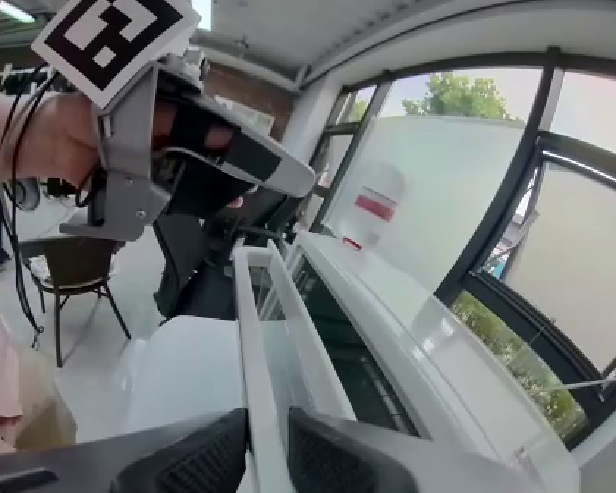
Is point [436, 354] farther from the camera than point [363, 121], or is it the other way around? Point [363, 121]
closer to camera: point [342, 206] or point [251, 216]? Point [251, 216]
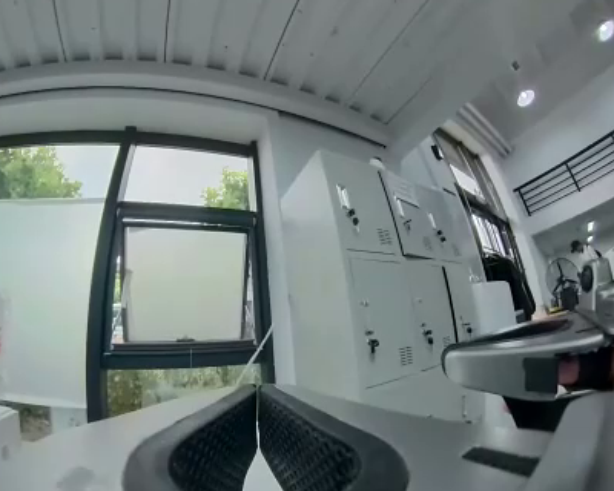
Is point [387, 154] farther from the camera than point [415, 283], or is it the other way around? Point [387, 154]
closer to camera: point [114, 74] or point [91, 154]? Point [114, 74]
